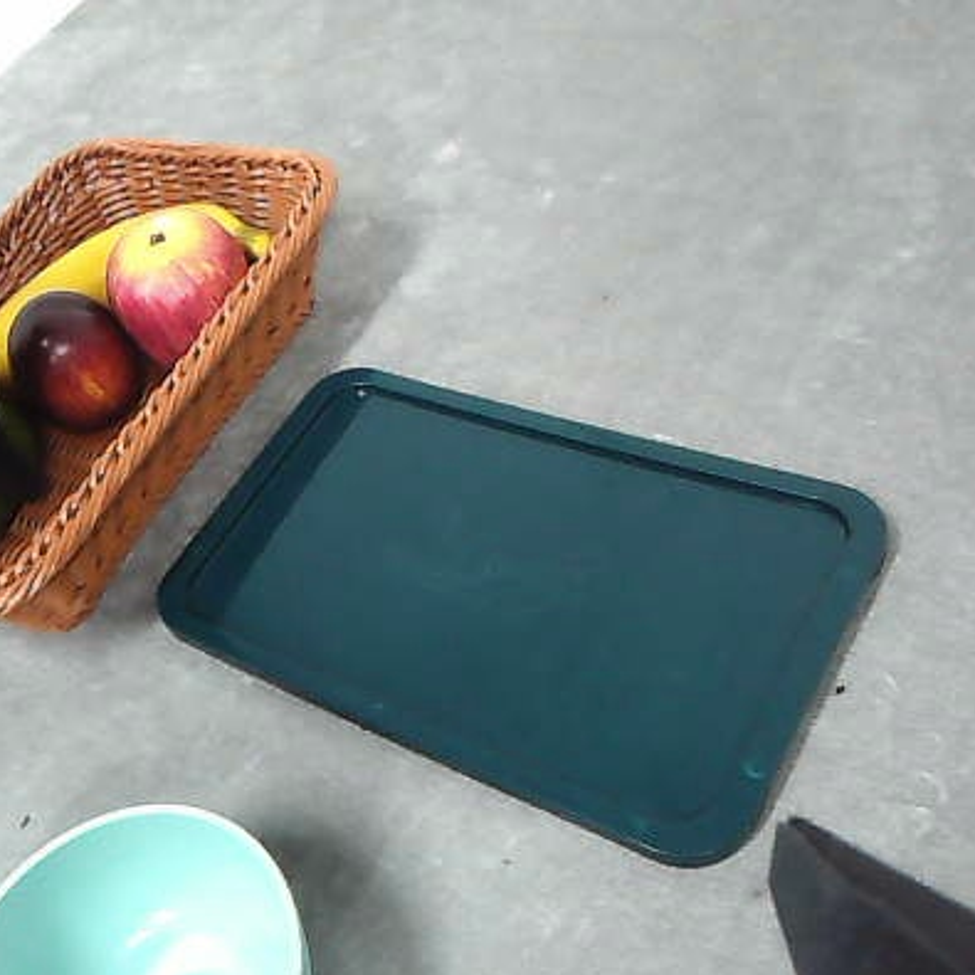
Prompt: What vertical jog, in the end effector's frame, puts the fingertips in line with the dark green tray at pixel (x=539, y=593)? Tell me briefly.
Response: You'd move 88mm down.

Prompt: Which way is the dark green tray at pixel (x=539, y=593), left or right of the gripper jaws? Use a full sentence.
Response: The dark green tray at pixel (x=539, y=593) is positioned to the gripper's right.

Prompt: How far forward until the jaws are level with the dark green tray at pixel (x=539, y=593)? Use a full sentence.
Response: The axial distance from the jaws to the dark green tray at pixel (x=539, y=593) is 304mm.

